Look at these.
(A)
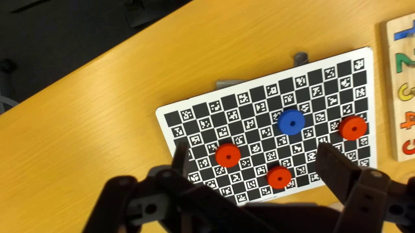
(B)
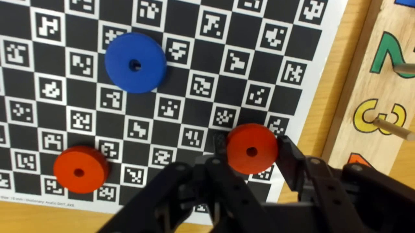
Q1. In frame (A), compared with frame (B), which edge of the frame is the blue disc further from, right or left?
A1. left

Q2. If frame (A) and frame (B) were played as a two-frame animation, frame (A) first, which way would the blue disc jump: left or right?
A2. left

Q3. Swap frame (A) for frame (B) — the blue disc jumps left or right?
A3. left

